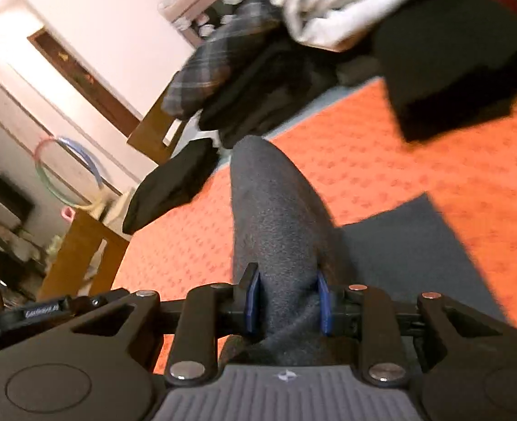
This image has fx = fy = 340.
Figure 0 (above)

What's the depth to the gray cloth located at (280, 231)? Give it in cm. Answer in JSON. {"estimate_cm": 12.5}
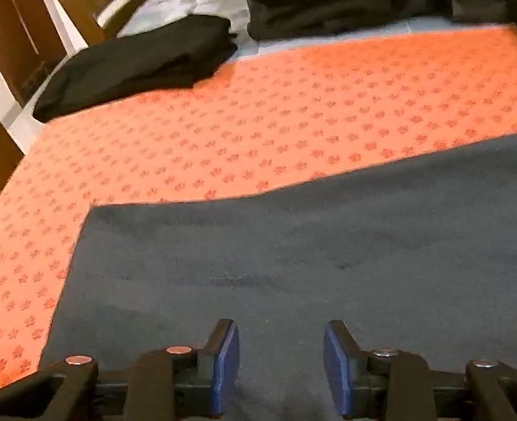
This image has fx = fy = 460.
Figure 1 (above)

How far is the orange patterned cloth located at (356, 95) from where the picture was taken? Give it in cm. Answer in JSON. {"estimate_cm": 44.3}
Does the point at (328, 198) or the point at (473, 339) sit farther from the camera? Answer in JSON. {"estimate": "point at (328, 198)"}
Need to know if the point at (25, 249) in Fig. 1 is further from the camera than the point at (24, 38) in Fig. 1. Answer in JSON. {"estimate": false}
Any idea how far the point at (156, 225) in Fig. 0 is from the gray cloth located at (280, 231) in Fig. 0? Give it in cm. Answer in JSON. {"estimate_cm": 59.0}
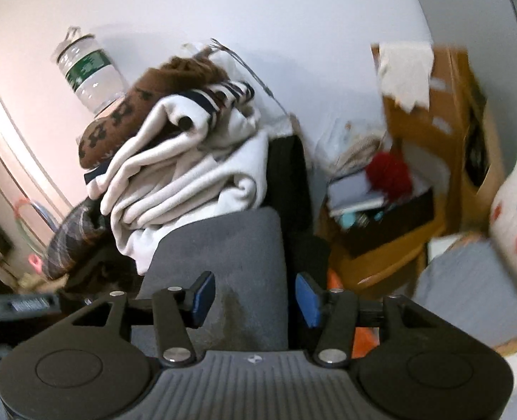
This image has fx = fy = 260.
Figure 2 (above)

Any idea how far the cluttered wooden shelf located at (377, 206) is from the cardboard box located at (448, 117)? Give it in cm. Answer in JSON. {"estimate_cm": 30.6}
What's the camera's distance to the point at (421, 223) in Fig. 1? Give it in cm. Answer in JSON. {"estimate_cm": 28.7}
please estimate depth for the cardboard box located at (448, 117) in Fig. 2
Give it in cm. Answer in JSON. {"estimate_cm": 50.4}
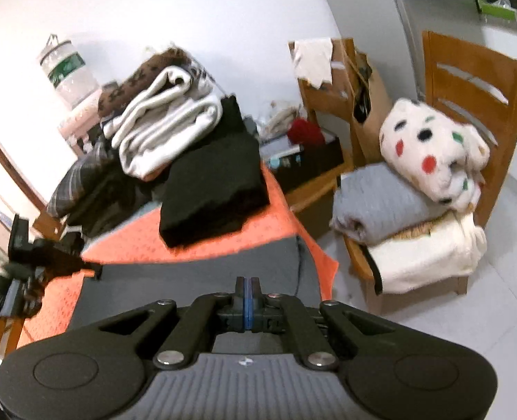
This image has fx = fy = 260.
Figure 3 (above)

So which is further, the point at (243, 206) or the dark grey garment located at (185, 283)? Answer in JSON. {"estimate": "point at (243, 206)"}
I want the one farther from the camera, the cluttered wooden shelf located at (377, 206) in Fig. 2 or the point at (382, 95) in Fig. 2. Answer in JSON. {"estimate": "point at (382, 95) in Fig. 2"}
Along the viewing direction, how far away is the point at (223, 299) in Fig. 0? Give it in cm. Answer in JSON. {"estimate_cm": 9.6}
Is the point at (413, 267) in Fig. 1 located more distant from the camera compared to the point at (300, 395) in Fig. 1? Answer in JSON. {"estimate": true}
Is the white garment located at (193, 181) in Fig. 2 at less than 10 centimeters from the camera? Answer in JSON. {"estimate": false}
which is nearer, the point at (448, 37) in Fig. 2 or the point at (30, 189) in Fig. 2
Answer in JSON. {"estimate": "point at (448, 37) in Fig. 2"}
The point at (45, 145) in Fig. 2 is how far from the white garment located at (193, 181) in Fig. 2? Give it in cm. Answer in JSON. {"estimate_cm": 123.0}
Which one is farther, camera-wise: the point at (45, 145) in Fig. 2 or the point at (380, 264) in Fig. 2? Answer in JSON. {"estimate": "point at (45, 145) in Fig. 2"}
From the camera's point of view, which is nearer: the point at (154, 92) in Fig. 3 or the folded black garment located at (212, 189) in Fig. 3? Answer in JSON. {"estimate": "folded black garment located at (212, 189) in Fig. 3"}
